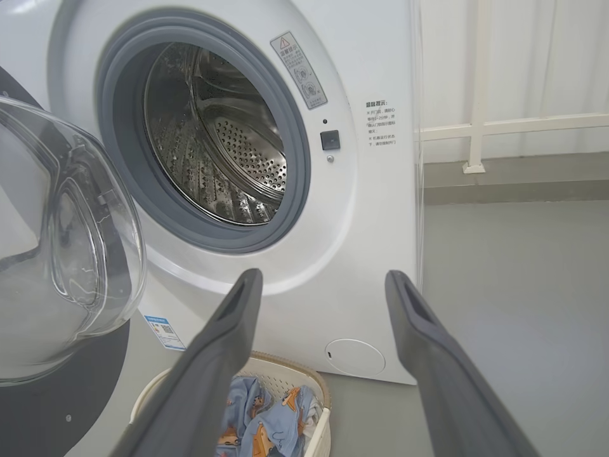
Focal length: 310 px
Find which of the point at 595,379 and the point at 77,47 lies farther from the camera.
Answer:
the point at 595,379
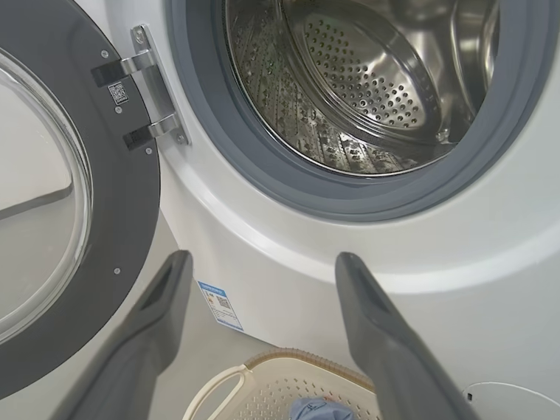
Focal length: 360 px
Find which of the point at 475,148 and the point at 396,248 lies farther from the camera.
Answer:
the point at 396,248
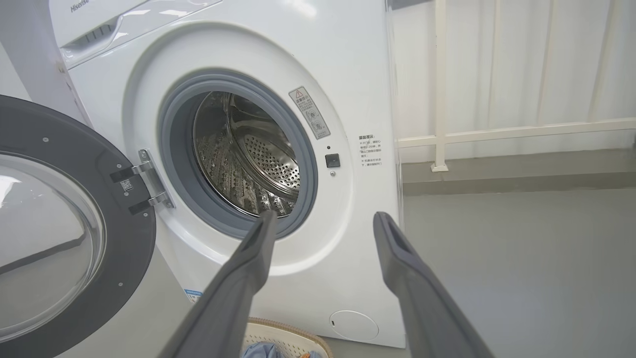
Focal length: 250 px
Find which of the point at 424,240 and the point at 313,236 lies farther from the camera.
Answer:
the point at 424,240
